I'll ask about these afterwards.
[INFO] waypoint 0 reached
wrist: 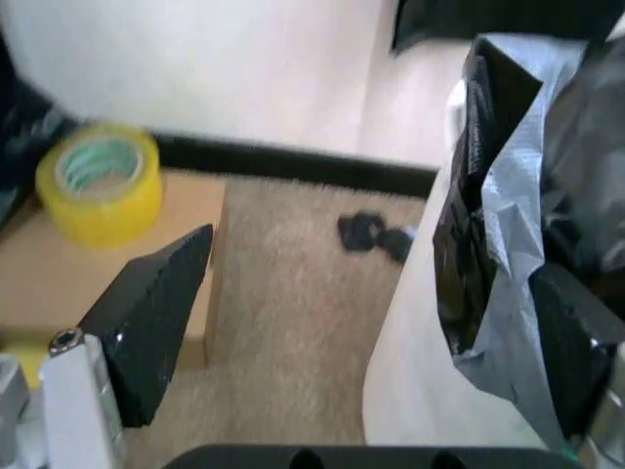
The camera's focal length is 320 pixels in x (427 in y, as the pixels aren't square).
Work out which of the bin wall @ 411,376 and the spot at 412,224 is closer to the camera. Looking at the bin wall @ 411,376 and the spot at 412,224, what sits nearer the lens is the bin wall @ 411,376.
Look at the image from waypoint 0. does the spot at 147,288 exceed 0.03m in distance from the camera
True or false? true
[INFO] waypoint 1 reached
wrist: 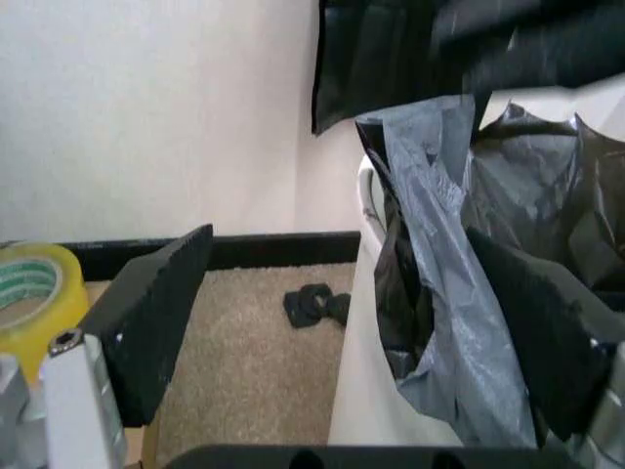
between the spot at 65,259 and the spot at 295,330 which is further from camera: Of the spot at 65,259 and the spot at 295,330, the more distant from the viewpoint is the spot at 295,330.
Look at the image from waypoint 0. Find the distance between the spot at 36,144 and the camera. The spot at 36,144 is at a depth of 0.378m.
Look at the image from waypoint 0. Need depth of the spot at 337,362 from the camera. From where the picture was taken, the spot at 337,362 is about 0.393m away.
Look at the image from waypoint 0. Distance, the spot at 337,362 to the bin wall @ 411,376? Measured point to point, the spot at 337,362 and the bin wall @ 411,376 are 0.151m apart.
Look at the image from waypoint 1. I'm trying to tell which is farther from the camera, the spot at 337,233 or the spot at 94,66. Depth comparison of the spot at 337,233 and the spot at 94,66: the farther is the spot at 337,233.
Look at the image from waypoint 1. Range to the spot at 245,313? The picture puts the spot at 245,313 at a depth of 0.490m.
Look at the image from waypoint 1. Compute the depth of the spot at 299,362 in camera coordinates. Measured from the camera, the spot at 299,362 is 0.447m away.
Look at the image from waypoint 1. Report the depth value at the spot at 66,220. The spot at 66,220 is at a depth of 0.437m.
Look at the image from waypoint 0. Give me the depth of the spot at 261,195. Measured from the camera, the spot at 261,195 is 0.527m away.
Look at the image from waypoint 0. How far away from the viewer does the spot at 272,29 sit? The spot at 272,29 lies at roughly 0.416m from the camera.
